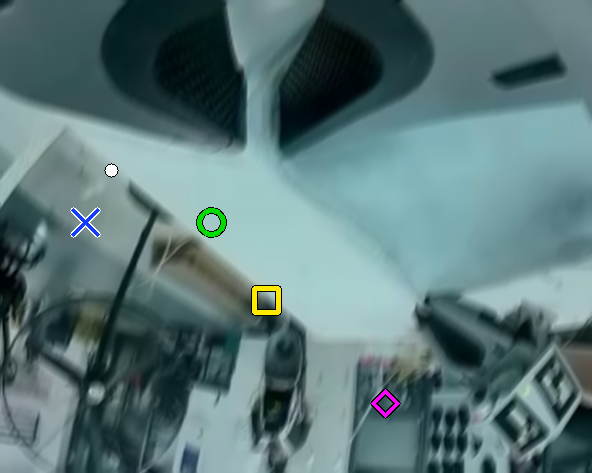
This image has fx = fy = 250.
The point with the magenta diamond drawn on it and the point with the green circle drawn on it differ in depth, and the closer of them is the point with the green circle drawn on it.
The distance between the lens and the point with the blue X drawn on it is 116 centimeters.
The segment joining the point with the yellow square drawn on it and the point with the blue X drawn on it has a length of 164 centimeters.
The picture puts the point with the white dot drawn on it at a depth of 112 centimeters.
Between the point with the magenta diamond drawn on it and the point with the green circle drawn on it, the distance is 339 centimeters.
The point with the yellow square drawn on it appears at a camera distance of 228 centimeters.
